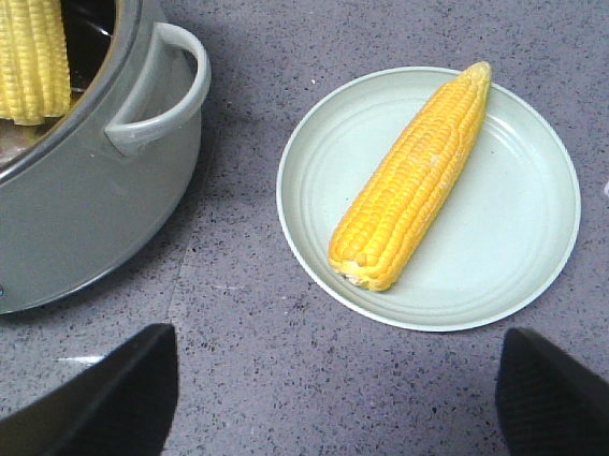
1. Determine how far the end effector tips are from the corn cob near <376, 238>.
19.0 centimeters
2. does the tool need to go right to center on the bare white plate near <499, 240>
yes
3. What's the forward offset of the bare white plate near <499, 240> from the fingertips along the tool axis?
22.3 centimeters
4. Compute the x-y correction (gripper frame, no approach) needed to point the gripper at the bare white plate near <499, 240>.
right: 10.4 centimeters, down: 6.0 centimeters
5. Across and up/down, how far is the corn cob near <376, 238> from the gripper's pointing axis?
right: 2.1 centimeters, down: 4.3 centimeters
